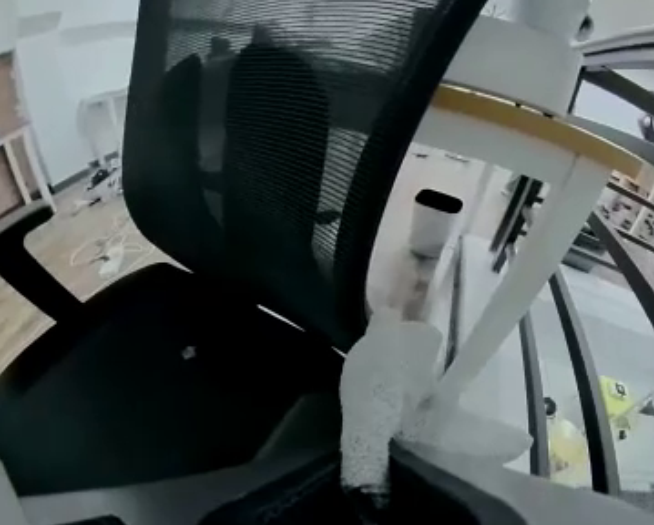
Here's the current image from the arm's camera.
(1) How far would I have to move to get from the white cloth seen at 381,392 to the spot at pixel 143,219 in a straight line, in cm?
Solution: 47.3 centimeters
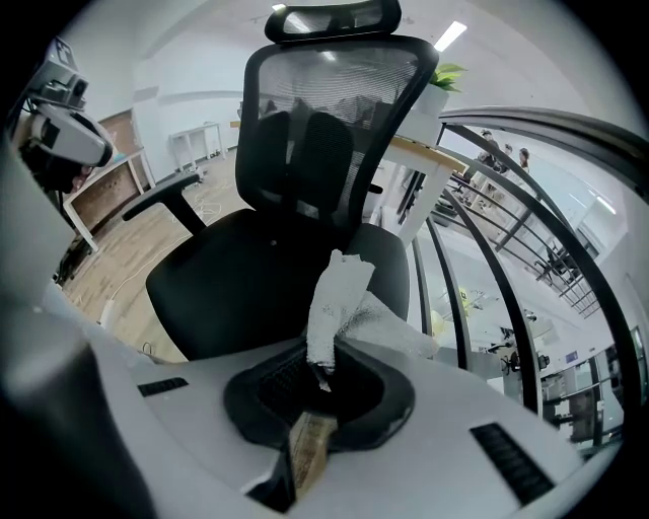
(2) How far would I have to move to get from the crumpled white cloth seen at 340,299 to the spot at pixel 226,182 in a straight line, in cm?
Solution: 232.9 centimeters
